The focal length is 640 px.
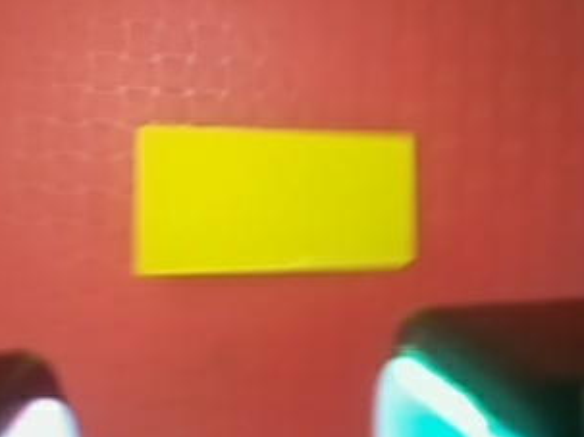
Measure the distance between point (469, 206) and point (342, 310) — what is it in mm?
42

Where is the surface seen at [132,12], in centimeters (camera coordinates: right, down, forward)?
(-4.2, -5.4, 16.2)

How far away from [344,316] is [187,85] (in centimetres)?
7.2

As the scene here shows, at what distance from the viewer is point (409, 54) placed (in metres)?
0.167

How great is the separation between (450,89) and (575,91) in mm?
33

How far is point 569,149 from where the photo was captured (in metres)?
0.169

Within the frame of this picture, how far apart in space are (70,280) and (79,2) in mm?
73

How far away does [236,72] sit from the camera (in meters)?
0.164

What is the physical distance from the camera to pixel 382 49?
0.166 meters

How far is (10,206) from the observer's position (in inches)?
6.33

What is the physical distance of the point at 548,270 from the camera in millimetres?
168

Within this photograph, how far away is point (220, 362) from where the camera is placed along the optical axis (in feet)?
0.541

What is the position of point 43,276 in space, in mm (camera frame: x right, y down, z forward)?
(-64, 15, 162)

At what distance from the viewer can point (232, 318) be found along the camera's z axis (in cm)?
16.5

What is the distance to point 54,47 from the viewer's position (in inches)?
6.33

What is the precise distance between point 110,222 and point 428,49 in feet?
0.310

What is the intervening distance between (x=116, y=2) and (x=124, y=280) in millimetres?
73

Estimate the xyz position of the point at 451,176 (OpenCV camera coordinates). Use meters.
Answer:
(0.041, -0.011, 0.168)
